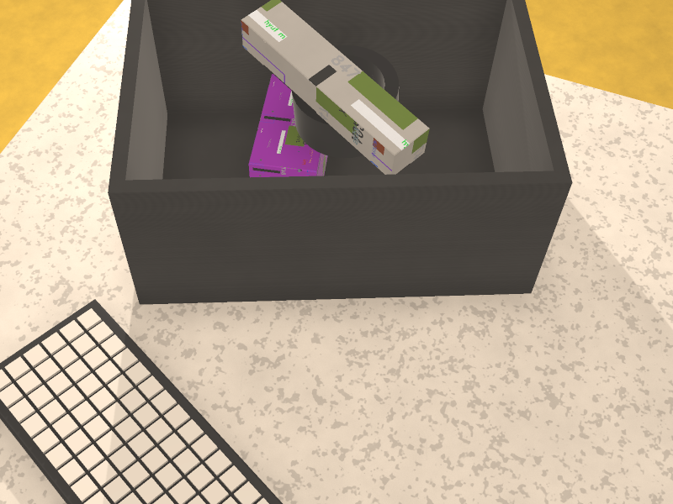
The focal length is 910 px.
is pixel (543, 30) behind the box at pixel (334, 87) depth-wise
yes

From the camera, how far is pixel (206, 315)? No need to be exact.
~87 centimeters

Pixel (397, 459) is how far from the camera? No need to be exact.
~79 centimeters

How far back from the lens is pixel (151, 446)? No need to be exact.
~77 centimeters

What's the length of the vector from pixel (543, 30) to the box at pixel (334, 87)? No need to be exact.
~173 centimeters

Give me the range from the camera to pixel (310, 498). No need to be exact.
~76 centimeters

